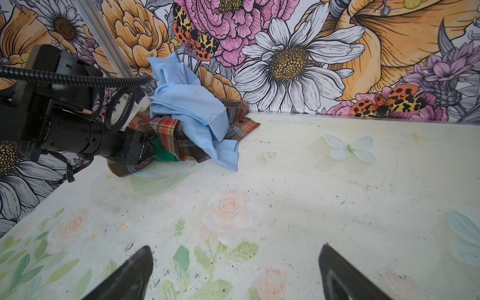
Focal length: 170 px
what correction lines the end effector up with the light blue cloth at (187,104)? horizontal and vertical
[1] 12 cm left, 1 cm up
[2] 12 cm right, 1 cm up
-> [1]
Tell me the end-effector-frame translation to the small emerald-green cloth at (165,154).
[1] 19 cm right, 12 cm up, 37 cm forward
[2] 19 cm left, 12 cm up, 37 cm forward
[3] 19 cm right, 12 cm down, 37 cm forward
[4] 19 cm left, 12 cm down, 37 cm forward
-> [4]
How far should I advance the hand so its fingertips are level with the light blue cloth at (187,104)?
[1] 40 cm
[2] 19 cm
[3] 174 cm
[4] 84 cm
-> [1]
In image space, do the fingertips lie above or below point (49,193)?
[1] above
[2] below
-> [2]
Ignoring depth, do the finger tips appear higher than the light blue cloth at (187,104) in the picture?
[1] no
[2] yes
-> [1]
